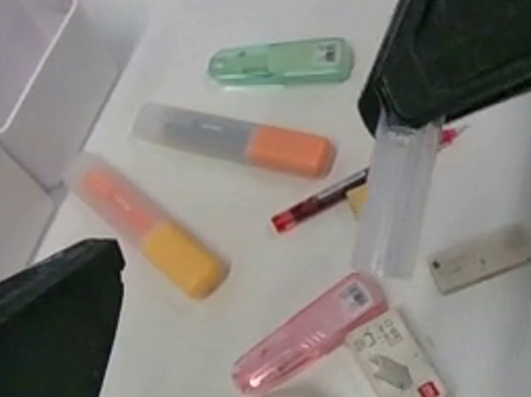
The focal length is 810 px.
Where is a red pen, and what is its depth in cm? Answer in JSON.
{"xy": [333, 195], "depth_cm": 44.7}
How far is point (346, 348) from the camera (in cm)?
41.5
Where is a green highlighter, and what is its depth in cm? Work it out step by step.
Location: (310, 60)
Opposite edges: (209, 68), (351, 58)
Size in the image = sqrt((351 - 209)**2 + (68 - 58)**2) = 142 px
Physical size ~ 8.7 cm
Distance = focal length * physical size / size in the image = 810 * 8.7 / 142 = 49.6 cm
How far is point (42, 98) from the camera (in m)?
0.432
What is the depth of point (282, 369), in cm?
40.3
